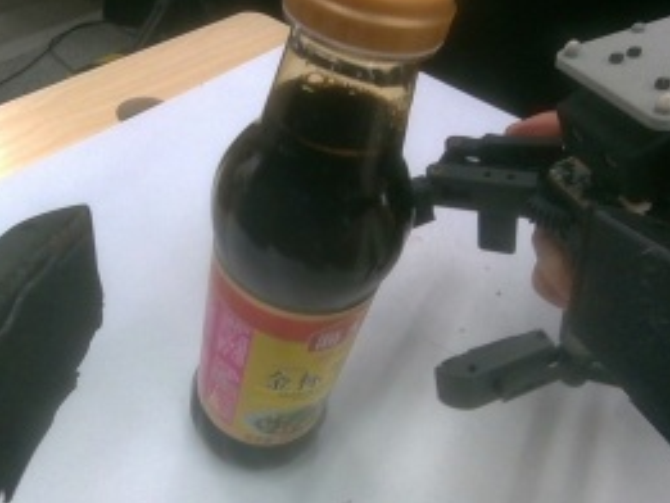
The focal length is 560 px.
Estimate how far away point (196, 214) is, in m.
0.38
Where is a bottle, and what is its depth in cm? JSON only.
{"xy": [311, 191], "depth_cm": 15.3}
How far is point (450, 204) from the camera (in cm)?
26.2
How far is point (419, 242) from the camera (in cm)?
39.6
